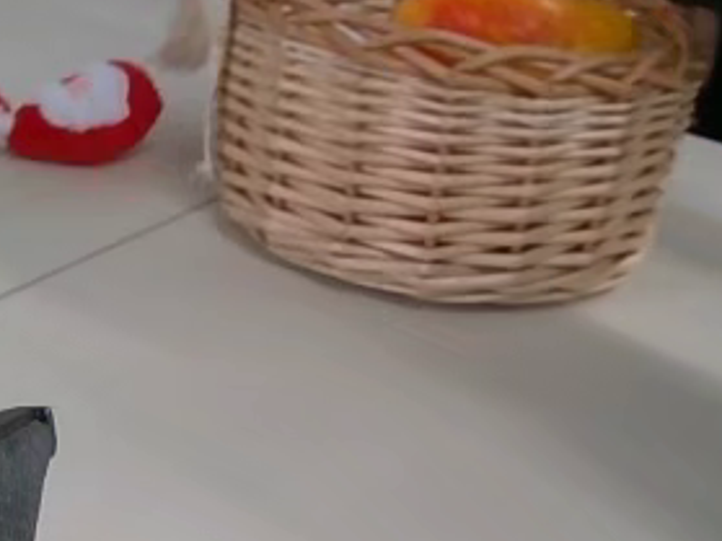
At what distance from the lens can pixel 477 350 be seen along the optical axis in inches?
14.77

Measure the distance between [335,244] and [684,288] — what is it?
16.2 centimetres

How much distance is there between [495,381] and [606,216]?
8.7cm

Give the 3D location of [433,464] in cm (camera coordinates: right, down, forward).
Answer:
(2.2, 5.9, 30.9)

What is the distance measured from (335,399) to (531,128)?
0.120 meters

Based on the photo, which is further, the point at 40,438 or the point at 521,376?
the point at 521,376

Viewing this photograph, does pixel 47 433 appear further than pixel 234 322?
No

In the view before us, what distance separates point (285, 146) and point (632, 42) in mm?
151

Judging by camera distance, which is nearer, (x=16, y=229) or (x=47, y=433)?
(x=47, y=433)

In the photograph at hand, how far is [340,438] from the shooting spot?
1.029 ft

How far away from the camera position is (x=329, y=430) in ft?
1.035

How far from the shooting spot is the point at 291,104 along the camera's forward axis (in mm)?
384

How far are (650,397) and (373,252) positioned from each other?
0.114m

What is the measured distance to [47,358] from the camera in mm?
330

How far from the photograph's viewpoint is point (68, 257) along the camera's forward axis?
39.2 cm

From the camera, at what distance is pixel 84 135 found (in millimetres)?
464

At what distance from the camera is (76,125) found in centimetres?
46.3

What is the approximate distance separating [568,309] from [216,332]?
0.146m

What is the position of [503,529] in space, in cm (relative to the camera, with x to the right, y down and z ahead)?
(4.0, 7.4, 28.7)

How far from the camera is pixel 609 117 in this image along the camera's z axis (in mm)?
378

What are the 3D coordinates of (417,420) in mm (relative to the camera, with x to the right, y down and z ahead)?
(18, 49, 329)
